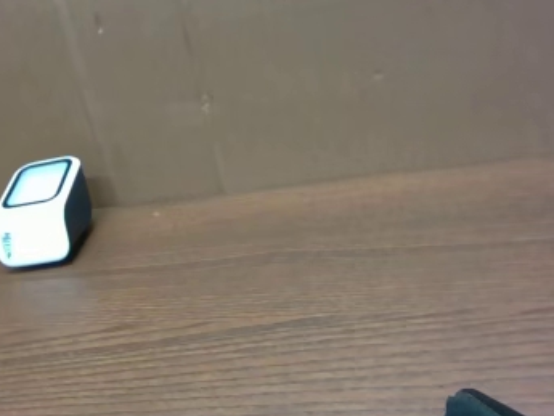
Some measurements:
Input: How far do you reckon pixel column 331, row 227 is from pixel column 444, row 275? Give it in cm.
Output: Approx. 13.3 centimetres.
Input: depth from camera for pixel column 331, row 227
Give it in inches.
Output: Approx. 21.3 inches.
